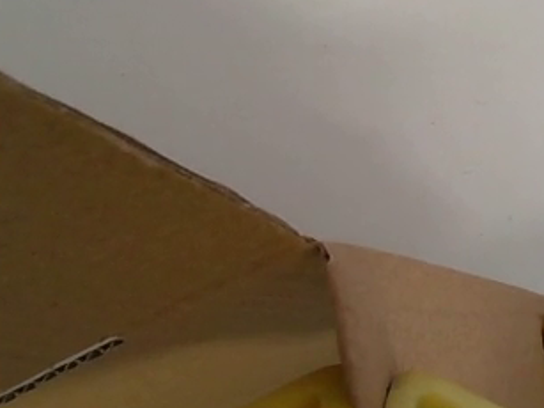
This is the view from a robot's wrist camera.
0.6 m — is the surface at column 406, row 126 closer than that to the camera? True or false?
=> true
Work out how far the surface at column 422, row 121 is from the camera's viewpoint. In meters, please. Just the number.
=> 0.279
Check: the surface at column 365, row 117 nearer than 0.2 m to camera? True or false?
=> false
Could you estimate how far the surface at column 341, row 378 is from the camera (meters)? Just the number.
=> 0.089
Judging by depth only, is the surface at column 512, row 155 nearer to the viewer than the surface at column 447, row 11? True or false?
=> false
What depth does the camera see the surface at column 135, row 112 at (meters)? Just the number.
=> 0.190
